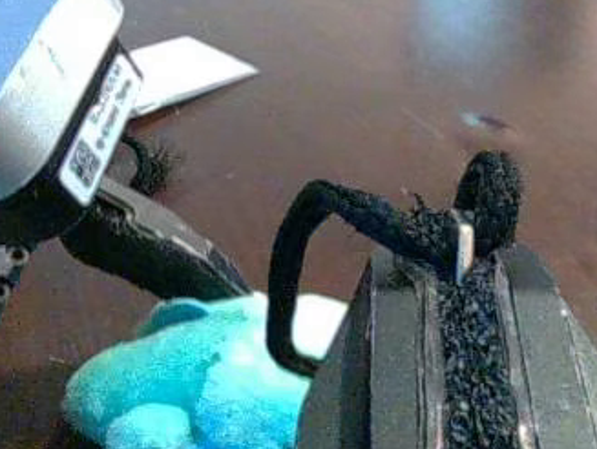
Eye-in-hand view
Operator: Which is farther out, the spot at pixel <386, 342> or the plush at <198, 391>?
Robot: The plush at <198, 391>
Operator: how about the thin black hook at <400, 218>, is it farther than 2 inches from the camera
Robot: Yes
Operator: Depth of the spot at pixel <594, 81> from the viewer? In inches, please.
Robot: Approx. 15.7 inches
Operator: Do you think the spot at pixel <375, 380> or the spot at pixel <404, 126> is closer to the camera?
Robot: The spot at pixel <375, 380>
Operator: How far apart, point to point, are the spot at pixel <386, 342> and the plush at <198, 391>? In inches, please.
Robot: Approx. 4.6 inches
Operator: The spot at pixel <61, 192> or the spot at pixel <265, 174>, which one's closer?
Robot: The spot at pixel <61, 192>
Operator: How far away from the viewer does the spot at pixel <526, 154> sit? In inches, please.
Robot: Approx. 13.4 inches
